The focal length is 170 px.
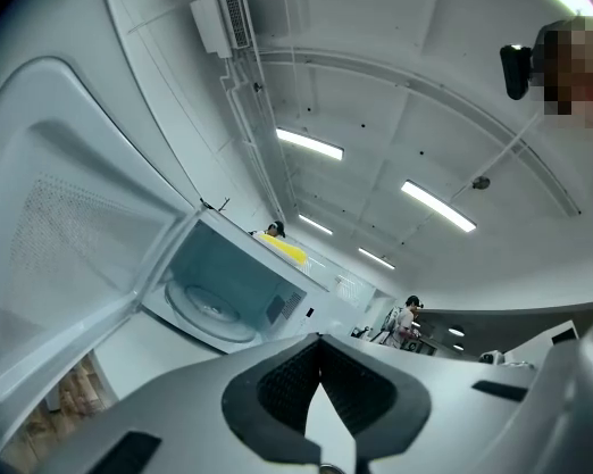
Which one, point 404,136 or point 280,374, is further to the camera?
point 404,136

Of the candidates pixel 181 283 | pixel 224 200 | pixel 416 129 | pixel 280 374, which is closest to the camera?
pixel 280 374

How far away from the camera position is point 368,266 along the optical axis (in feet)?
17.39

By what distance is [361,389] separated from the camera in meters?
0.06

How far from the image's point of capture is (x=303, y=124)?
305.7cm

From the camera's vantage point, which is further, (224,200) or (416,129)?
(224,200)

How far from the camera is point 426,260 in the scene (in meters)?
3.95

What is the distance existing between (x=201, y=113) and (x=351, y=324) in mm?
3547

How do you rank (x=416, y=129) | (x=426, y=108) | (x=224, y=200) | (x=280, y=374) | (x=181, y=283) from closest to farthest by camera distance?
(x=280, y=374), (x=181, y=283), (x=426, y=108), (x=416, y=129), (x=224, y=200)

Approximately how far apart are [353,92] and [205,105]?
239.0 centimetres

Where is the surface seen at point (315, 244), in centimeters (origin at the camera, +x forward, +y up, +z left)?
(560.7, -26.1, -61.2)

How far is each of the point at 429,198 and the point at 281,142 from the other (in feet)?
10.38

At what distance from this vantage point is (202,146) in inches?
108.90

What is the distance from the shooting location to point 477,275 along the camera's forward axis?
2.23 meters

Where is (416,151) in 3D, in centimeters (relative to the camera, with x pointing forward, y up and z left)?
(222.6, 142.3, -188.7)

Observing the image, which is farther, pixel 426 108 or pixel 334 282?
pixel 426 108

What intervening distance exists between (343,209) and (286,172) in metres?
1.82

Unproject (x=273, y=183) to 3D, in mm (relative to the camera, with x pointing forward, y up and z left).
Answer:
(4542, 1434, 638)

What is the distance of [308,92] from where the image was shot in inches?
95.41

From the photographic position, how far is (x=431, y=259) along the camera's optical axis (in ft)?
12.47

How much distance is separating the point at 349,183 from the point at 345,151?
0.80 metres

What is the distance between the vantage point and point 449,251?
3.17m

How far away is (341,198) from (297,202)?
1.78m
